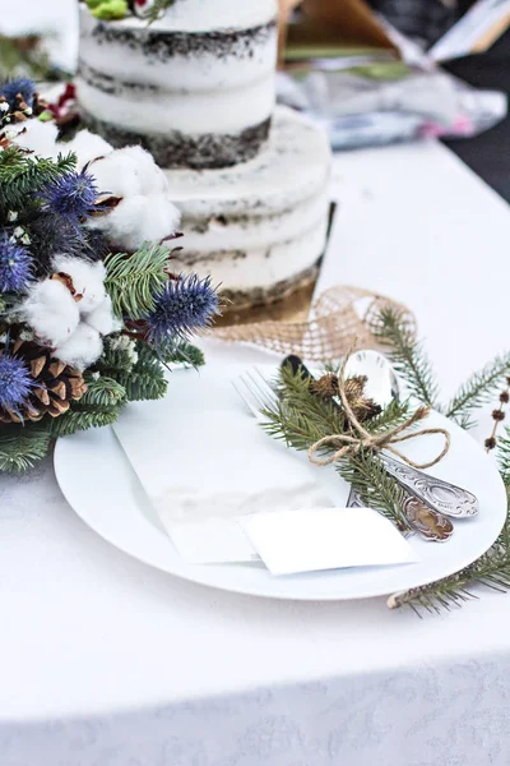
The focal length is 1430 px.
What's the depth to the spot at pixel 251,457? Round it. Approximately 87 cm.
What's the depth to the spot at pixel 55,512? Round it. Approximately 84 cm.
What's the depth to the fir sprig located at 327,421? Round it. Approximately 89 cm.
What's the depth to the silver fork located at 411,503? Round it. Approximately 81 cm.
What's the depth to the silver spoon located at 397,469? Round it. Approximately 84 cm.
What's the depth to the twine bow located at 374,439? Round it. Approximately 86 cm.
